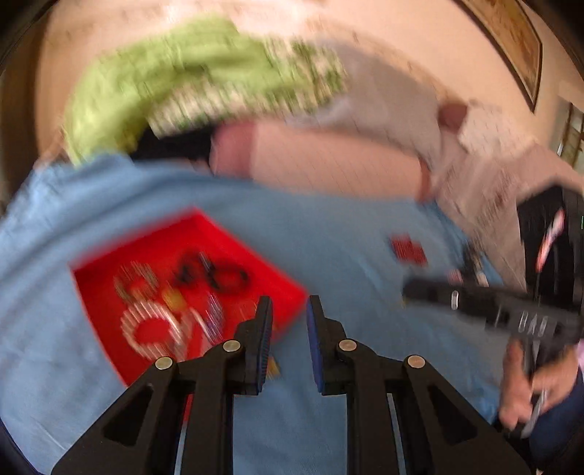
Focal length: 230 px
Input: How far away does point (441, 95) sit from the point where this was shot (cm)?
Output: Around 76.2 cm.
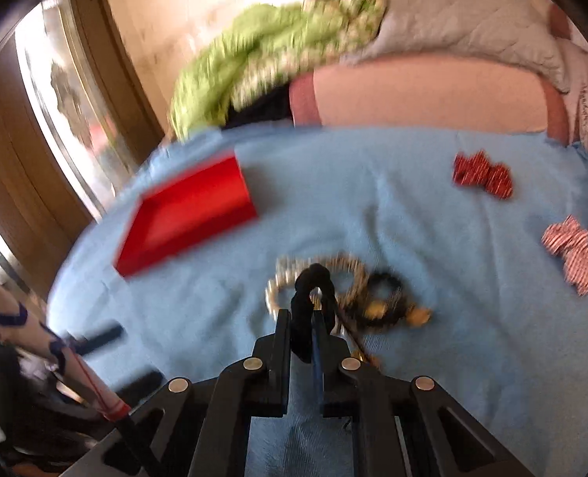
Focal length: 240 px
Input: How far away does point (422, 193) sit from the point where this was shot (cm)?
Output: Around 27.1 cm.
